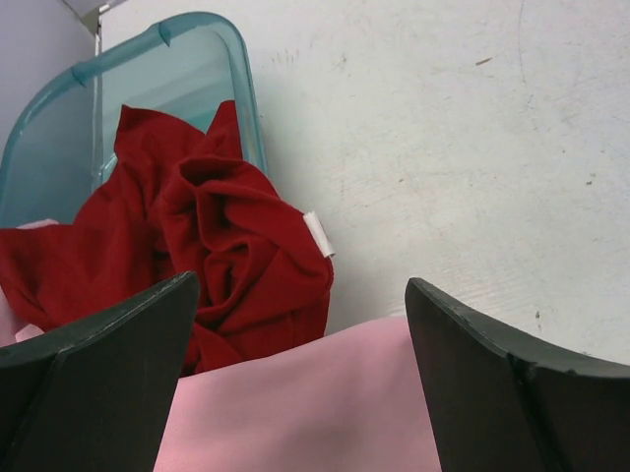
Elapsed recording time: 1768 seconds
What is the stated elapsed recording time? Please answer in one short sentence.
The elapsed recording time is 1768 seconds.

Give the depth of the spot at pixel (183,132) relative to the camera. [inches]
It's about 14.9 in away.

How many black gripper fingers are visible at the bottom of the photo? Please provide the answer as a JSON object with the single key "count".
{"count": 2}

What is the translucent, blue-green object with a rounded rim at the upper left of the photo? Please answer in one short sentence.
It is a plastic bin.

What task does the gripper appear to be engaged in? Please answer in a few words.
Handling clothing or fabric items

